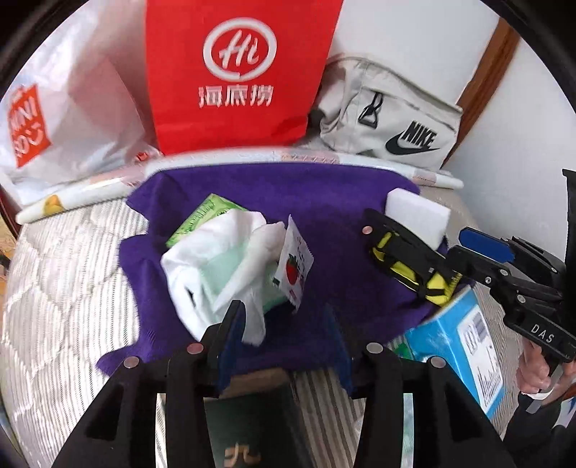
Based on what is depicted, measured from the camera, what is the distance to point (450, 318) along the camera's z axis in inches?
6.06

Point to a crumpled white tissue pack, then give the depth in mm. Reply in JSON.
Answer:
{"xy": [216, 259], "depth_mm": 137}

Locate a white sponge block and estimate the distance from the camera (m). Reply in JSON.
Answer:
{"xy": [418, 212], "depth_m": 0.224}

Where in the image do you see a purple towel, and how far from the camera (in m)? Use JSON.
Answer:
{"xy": [324, 202], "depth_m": 0.269}

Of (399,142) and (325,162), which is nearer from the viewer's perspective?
(325,162)

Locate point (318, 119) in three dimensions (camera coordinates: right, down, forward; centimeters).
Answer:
(5.7, -22.3, 32.9)

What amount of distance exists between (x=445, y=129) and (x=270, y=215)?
1.310ft

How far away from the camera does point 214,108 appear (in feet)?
0.764

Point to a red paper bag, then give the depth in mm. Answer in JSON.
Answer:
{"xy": [238, 72], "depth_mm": 198}

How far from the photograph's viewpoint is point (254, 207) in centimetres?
24.3

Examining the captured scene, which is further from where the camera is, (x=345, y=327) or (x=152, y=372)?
(x=345, y=327)

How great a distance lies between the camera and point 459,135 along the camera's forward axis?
1.423 feet

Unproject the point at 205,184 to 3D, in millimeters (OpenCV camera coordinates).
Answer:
(-86, -71, 223)

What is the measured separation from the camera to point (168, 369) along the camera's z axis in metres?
0.061

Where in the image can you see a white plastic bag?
(72, 108)

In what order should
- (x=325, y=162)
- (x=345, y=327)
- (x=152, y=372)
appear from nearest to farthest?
1. (x=152, y=372)
2. (x=345, y=327)
3. (x=325, y=162)

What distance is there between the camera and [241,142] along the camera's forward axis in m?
0.289

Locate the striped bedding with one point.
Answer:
(54, 288)

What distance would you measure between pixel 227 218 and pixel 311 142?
277mm

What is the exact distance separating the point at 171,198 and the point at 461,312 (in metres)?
0.312

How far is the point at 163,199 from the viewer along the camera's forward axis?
19.2cm

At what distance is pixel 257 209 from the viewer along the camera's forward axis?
9.54 inches

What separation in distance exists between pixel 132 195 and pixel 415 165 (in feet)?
1.479
